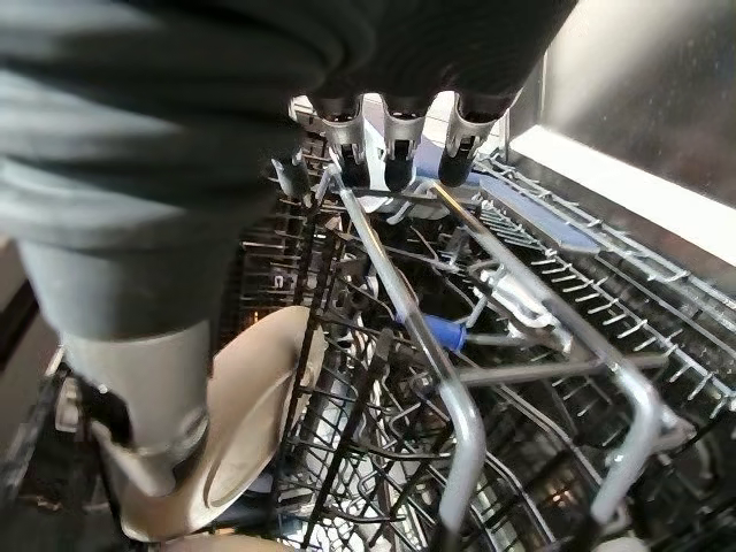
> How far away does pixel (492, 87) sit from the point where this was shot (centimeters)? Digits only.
8.4
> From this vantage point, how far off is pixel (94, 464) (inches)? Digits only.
7.2
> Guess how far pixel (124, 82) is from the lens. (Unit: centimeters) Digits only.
4.4
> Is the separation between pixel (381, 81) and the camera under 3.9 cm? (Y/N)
N
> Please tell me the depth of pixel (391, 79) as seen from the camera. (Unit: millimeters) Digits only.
77
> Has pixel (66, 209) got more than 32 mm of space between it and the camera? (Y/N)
Y
